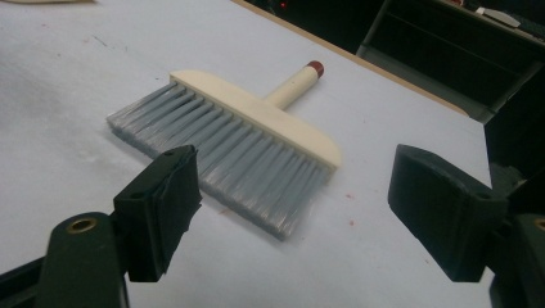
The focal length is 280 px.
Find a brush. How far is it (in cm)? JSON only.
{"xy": [238, 137], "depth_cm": 21.0}
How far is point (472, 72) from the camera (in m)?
1.397
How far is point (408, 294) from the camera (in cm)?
17.3
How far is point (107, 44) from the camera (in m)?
0.284
